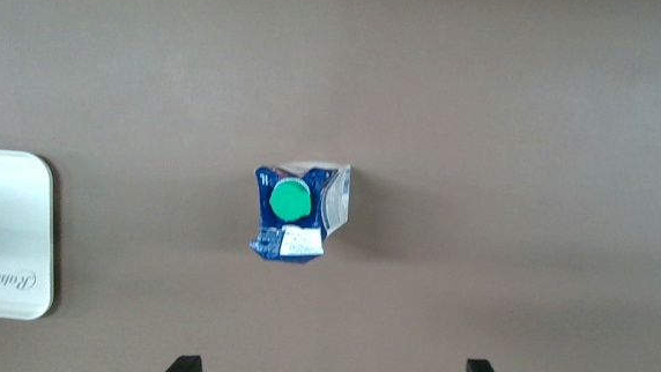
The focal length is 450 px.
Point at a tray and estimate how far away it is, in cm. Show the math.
Pixel: (19, 235)
Opposite edges: (26, 153), (26, 320)
Size in the image = 320 − 153 = 167 px
True size ≈ 22.1 cm
Depth = focal length × true size / size in the image = 450 × 22.1 / 167 = 59.6 cm
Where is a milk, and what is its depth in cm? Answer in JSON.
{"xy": [297, 210], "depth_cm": 36.2}
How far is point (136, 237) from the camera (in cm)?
57.7
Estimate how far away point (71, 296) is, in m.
0.591
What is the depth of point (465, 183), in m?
0.549
